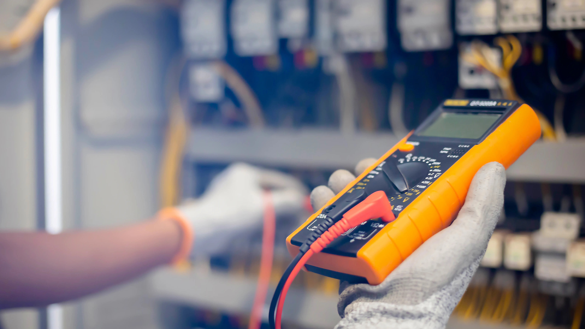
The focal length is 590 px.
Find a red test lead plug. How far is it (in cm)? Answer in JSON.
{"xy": [357, 218], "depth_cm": 34.7}
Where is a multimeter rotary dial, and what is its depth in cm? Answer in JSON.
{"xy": [396, 175], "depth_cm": 39.1}
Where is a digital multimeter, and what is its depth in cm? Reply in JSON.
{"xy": [418, 185], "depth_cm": 37.8}
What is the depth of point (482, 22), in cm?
56.0
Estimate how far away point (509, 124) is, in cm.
39.6
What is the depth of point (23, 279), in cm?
50.1
